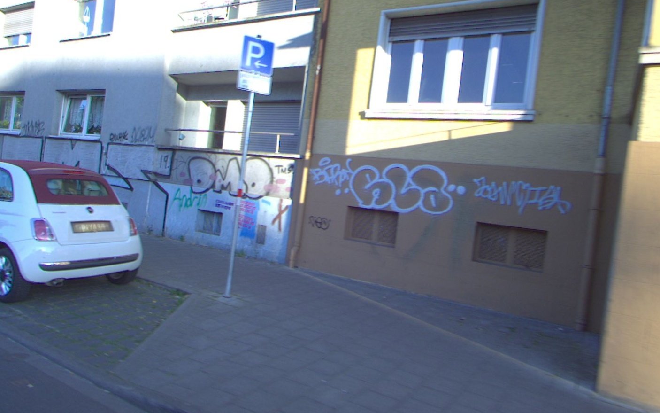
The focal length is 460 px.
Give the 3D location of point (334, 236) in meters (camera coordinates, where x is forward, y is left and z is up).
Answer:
(8.48, -0.08, -0.53)

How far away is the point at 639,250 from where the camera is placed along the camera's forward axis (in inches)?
160

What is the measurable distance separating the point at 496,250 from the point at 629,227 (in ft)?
10.5

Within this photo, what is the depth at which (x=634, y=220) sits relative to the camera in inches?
161

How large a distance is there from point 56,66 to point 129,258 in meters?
10.5

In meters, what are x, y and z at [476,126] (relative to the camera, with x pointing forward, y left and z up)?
(7.37, -2.30, 1.22)

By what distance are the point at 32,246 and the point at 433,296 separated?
562 centimetres

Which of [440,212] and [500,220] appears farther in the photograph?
[440,212]

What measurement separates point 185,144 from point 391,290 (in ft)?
23.7

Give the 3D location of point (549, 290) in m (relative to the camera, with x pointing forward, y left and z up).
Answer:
(6.67, -3.12, -1.14)

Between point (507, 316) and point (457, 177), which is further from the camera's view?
point (457, 177)

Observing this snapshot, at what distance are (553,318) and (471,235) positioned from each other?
1577 millimetres

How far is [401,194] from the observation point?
787 centimetres

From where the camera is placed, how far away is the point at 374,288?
7.73 m

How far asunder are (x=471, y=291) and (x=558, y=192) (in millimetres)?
1883

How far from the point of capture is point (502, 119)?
23.4 ft

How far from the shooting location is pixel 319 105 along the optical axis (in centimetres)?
885

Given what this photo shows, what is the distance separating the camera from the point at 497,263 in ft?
23.8

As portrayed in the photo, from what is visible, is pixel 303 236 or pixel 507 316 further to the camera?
pixel 303 236

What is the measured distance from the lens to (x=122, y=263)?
5657 mm

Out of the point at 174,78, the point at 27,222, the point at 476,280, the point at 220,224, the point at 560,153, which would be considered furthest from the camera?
the point at 174,78

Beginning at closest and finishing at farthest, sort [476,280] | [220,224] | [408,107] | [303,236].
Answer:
[476,280] → [408,107] → [303,236] → [220,224]

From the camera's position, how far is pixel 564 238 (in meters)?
6.62
